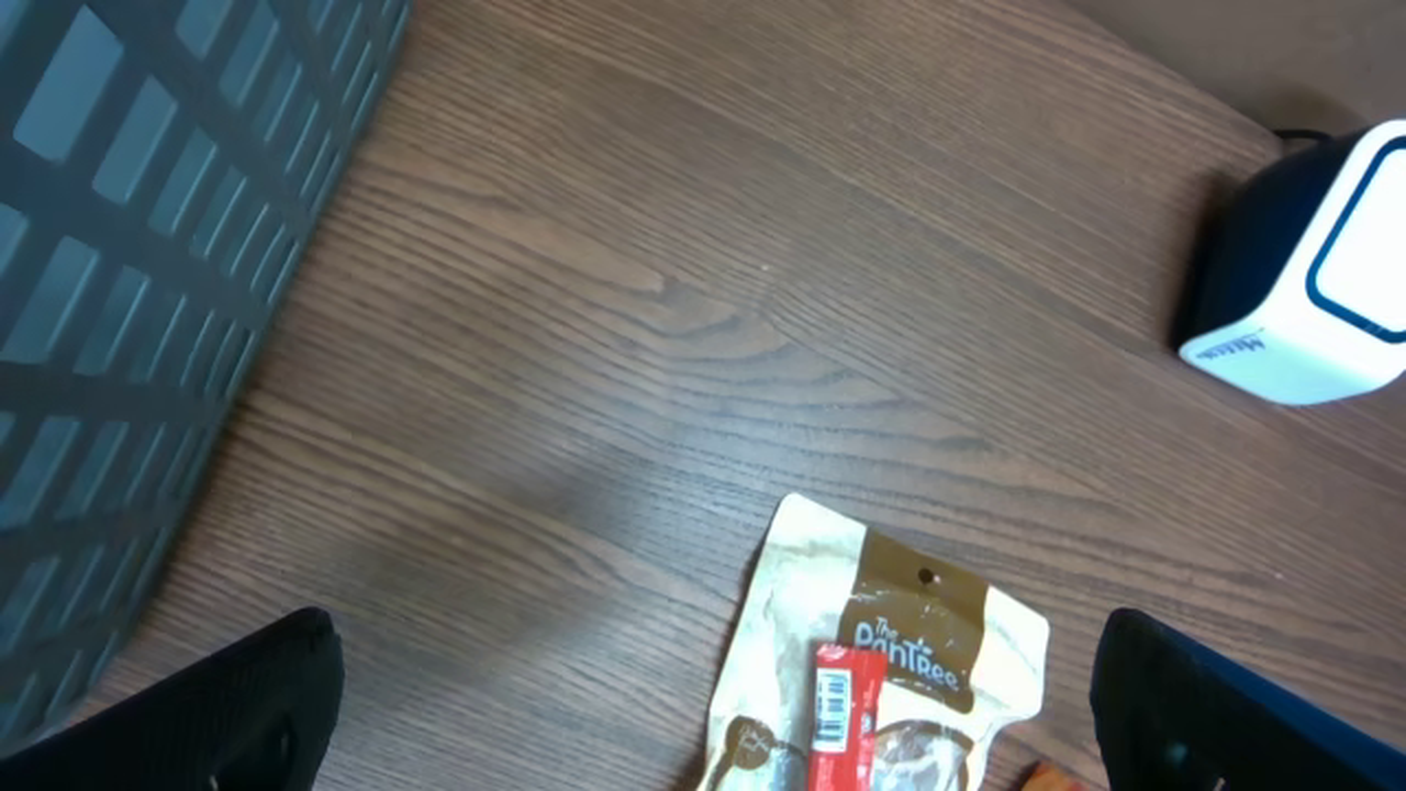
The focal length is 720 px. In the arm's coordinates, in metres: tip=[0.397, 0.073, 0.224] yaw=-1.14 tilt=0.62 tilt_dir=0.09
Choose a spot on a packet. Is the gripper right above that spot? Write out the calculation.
Packet: at (846, 589)
Going straight down, the gripper lands at: (583, 534)
Offset right in the image ~ 0.118 m
Offset up in the image ~ -0.024 m
Image right, in the arm's axes = (cos(yaw), sin(yaw)) = (cos(-1.14), sin(-1.14)) = (0.418, -0.909)
Image up, in the arm's axes = (-sin(yaw), cos(yaw)) = (0.909, 0.418)
Move = offset right * image right + offset up * image up = 0.118 * (0.418, -0.909) + (-0.024) * (0.909, 0.418) = (0.028, -0.117) m
Target = tip + move = (0.397, 0.073) + (0.028, -0.117) = (0.425, -0.044) m
Length of the move = sqrt(0.028**2 + (-0.117)**2) = 0.120 m
Lined up (within 0.02 m)? 0.120 >= 0.02, so no
